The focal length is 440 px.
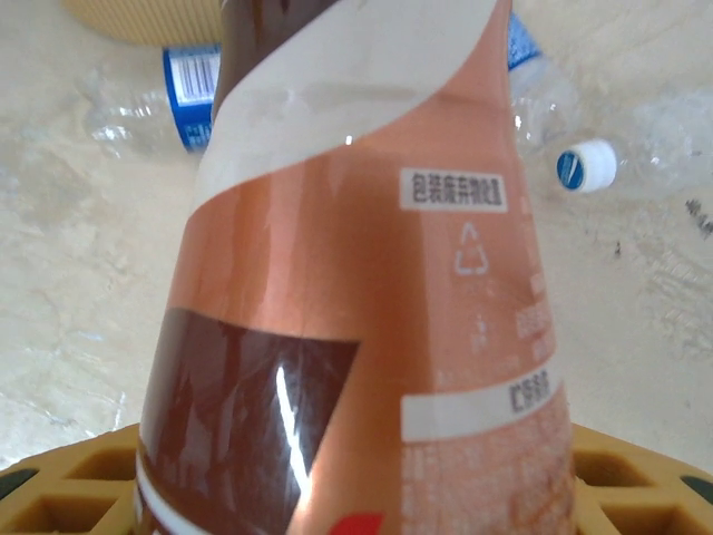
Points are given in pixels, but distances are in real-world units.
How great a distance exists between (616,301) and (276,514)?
30.9 centimetres

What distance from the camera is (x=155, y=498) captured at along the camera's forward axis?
5.7 centimetres

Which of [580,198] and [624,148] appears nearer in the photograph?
[624,148]

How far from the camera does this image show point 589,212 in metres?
0.305

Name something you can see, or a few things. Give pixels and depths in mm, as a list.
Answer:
- brown-orange labelled bottle [368, 279]: 52 mm

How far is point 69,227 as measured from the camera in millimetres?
260

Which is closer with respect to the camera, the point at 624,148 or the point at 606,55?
the point at 624,148

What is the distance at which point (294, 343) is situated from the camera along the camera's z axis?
0.050m

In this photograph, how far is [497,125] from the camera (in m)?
0.063

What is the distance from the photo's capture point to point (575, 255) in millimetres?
297

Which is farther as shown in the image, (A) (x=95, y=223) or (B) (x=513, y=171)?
(A) (x=95, y=223)

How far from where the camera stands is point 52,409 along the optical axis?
24.0 cm

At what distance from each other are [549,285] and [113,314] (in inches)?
10.74

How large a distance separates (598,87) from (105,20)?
0.342 m

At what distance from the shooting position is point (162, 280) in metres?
0.261

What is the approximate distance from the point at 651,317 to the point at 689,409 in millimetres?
63

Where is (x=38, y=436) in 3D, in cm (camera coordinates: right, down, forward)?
(-17.1, 9.3, 23.6)

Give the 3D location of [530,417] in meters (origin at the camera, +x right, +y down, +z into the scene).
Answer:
(0.022, 0.019, 0.053)
